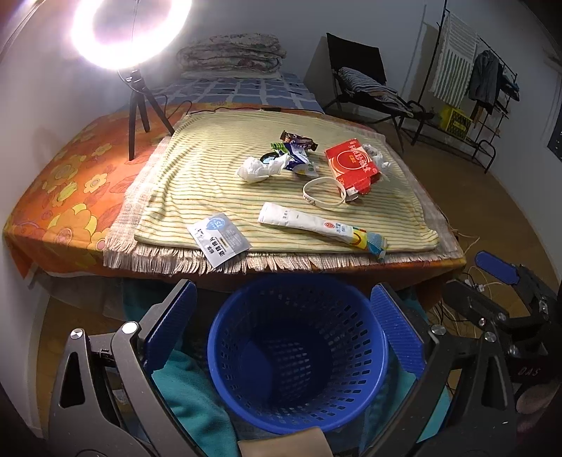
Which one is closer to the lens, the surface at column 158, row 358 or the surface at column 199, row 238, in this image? The surface at column 158, row 358.
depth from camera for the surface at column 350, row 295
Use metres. Approximately 0.315 m.
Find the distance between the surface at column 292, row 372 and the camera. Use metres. Approximately 0.412 m.
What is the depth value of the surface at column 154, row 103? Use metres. Approximately 0.378 m.
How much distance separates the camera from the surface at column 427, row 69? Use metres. Approximately 1.456 m.
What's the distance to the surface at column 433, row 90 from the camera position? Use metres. Approximately 1.294 m.
